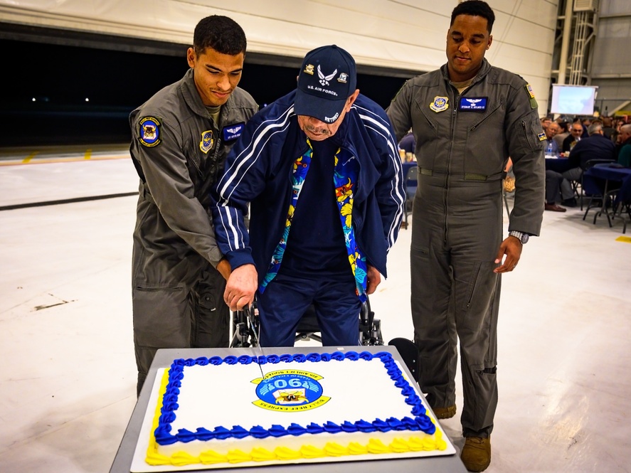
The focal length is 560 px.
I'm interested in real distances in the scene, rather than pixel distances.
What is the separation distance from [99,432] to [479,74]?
2.23 meters

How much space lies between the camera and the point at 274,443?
3.76 feet

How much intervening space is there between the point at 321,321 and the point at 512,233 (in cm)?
90

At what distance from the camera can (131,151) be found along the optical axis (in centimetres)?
195

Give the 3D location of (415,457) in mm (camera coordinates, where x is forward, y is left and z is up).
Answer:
(1135, -203, -451)

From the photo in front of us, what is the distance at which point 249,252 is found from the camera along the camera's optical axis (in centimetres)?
170

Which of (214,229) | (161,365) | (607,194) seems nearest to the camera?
(161,365)

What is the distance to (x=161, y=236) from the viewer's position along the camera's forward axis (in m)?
2.00

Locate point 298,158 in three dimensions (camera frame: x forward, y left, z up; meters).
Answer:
(1.76, 0.05, 0.25)

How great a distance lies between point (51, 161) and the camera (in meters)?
9.82

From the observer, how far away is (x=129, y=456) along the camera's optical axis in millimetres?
1096

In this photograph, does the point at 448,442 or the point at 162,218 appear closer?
the point at 448,442

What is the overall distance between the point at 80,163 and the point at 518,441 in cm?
925

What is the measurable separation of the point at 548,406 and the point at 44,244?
4450mm

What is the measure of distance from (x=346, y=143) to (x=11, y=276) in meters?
3.58

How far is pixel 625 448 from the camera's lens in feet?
8.17

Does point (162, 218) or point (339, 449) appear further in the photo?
point (162, 218)

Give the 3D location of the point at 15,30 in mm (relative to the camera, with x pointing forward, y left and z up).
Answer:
(8339, 4536, 3106)

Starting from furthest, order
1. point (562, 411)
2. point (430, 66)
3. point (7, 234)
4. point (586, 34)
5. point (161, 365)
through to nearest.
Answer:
point (586, 34), point (430, 66), point (7, 234), point (562, 411), point (161, 365)

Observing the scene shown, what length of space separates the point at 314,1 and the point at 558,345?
34.9 ft

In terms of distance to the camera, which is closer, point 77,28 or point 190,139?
point 190,139

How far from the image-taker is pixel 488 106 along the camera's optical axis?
87.2 inches

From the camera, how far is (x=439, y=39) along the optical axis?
15.4 meters
